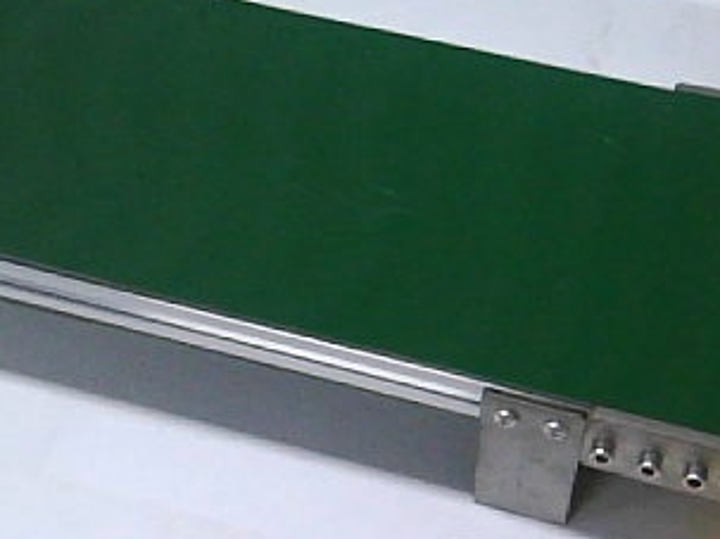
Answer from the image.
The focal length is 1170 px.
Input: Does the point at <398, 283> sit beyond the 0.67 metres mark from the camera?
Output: no
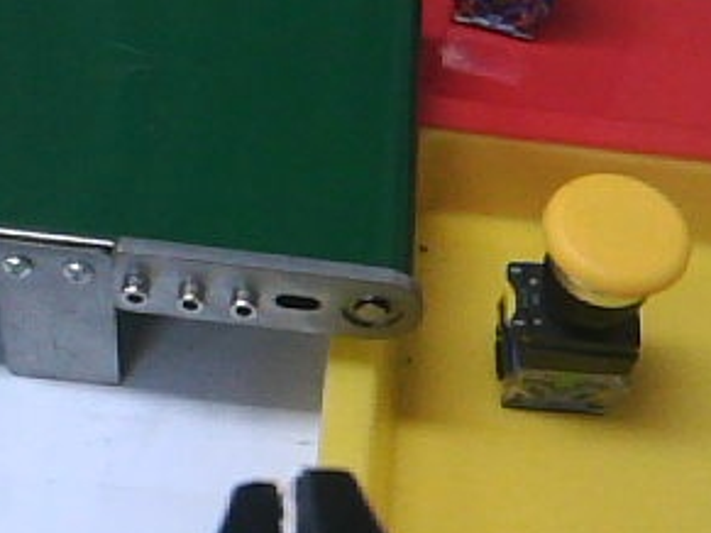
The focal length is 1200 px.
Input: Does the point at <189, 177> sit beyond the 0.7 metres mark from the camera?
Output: no
